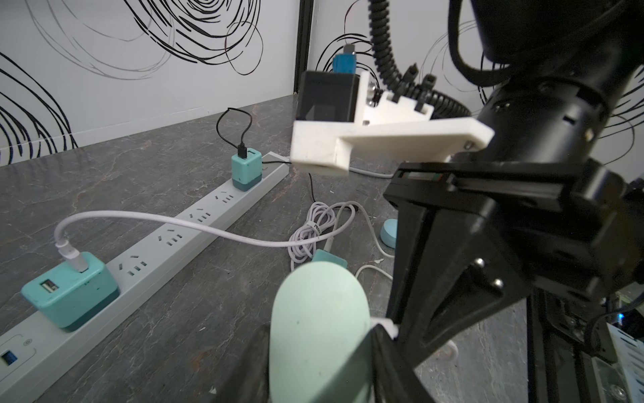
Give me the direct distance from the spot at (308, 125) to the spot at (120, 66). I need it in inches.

~20.8 in

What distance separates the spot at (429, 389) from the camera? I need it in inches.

Maybe 8.6 in.

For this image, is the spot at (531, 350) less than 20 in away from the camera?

yes

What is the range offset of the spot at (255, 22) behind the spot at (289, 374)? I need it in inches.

Around 20.3 in, I think.

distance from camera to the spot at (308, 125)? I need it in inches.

It's roughly 4.7 in from the lens.

